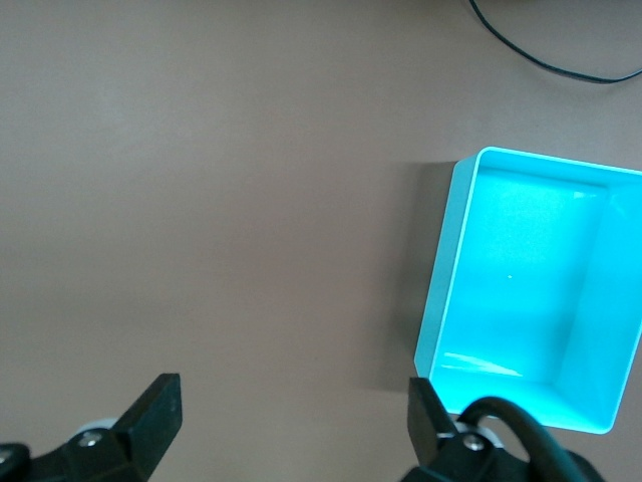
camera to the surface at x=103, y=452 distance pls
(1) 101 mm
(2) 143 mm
(1) 101 mm
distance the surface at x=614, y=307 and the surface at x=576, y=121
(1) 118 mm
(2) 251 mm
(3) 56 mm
(2) 251 mm
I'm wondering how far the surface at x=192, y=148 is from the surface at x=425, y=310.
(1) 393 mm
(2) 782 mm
(1) 393 mm
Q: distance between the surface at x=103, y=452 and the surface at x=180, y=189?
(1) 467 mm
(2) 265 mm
(1) 467 mm
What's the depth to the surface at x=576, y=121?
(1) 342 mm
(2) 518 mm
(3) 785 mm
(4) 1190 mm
(2) 518 mm
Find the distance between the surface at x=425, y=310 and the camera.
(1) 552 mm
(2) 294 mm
(1) 552 mm
